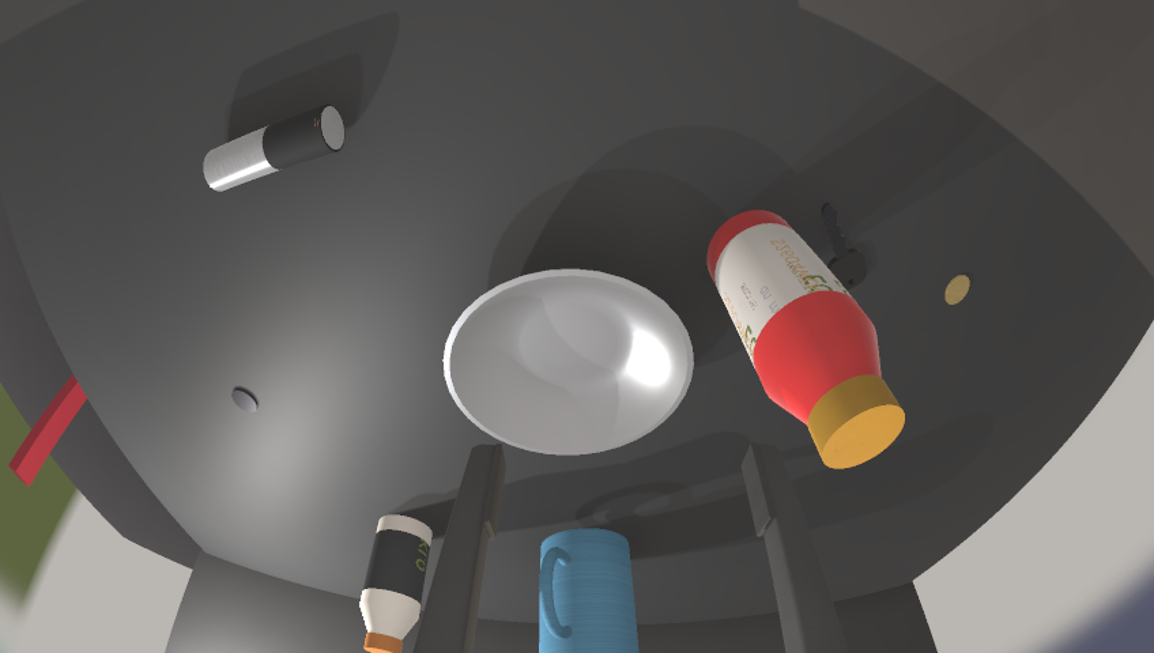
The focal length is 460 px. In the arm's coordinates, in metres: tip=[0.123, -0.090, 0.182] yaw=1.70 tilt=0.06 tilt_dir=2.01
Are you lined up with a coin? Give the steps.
Coin: at (957, 289)
Going straight down, the gripper lands at: (603, 279)
Offset right in the image ~ 0.232 m
Offset up in the image ~ -0.021 m
Image right, in the arm's axes = (cos(yaw), sin(yaw)) = (cos(1.70), sin(1.70)) = (-0.129, 0.992)
Image up, in the arm's axes = (-sin(yaw), cos(yaw)) = (-0.992, -0.129)
Move = offset right * image right + offset up * image up = 0.232 * (-0.129, 0.992) + (-0.021) * (-0.992, -0.129) = (-0.009, 0.233) m
New position = tip + move = (0.123, -0.090) + (-0.009, 0.233) = (0.114, 0.143) m
Length of the move = sqrt((-0.009)**2 + 0.233**2) = 0.233 m
Lined up (within 0.02 m)? 0.233 >= 0.02, so no
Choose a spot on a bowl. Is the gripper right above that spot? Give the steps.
Bowl: at (568, 362)
Going straight down, the gripper lands at: (603, 279)
Offset right in the image ~ -0.016 m
Offset up in the image ~ -0.067 m
Image right, in the arm's axes = (cos(yaw), sin(yaw)) = (cos(1.70), sin(1.70)) = (-0.129, 0.992)
Image up, in the arm's axes = (-sin(yaw), cos(yaw)) = (-0.992, -0.129)
Move = offset right * image right + offset up * image up = -0.016 * (-0.129, 0.992) + (-0.067) * (-0.992, -0.129) = (0.069, -0.007) m
New position = tip + move = (0.123, -0.090) + (0.069, -0.007) = (0.192, -0.097) m
Length of the move = sqrt(0.069**2 + (-0.007)**2) = 0.069 m
Lined up (within 0.02 m)? 0.069 >= 0.02, so no
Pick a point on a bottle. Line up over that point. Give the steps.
Bottle: at (804, 338)
Going straight down, the gripper lands at: (603, 279)
Offset right in the image ~ 0.061 m
Offset up in the image ~ 0.012 m (measured in the arm's xy plane; from this camera angle, the point appears below the landing spot)
Image right, in the arm's axes = (cos(yaw), sin(yaw)) = (cos(1.70), sin(1.70)) = (-0.129, 0.992)
Image up, in the arm's axes = (-sin(yaw), cos(yaw)) = (-0.992, -0.129)
Move = offset right * image right + offset up * image up = 0.061 * (-0.129, 0.992) + 0.012 * (-0.992, -0.129) = (-0.020, 0.059) m
New position = tip + move = (0.123, -0.090) + (-0.020, 0.059) = (0.103, -0.031) m
Length of the move = sqrt((-0.020)**2 + 0.059**2) = 0.062 m
Already lined up (within 0.02 m)? 0.062 >= 0.02, so no
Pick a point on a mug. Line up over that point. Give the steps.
Mug: at (587, 593)
Going straight down, the gripper lands at: (603, 279)
Offset right in the image ~ -0.006 m
Offset up in the image ~ -0.261 m
Image right, in the arm's axes = (cos(yaw), sin(yaw)) = (cos(1.70), sin(1.70)) = (-0.129, 0.992)
Image up, in the arm's axes = (-sin(yaw), cos(yaw)) = (-0.992, -0.129)
Move = offset right * image right + offset up * image up = -0.006 * (-0.129, 0.992) + (-0.261) * (-0.992, -0.129) = (0.260, 0.028) m
New position = tip + move = (0.123, -0.090) + (0.260, 0.028) = (0.383, -0.062) m
Length of the move = sqrt(0.260**2 + 0.028**2) = 0.262 m
Already lined up (within 0.02 m)? 0.262 >= 0.02, so no
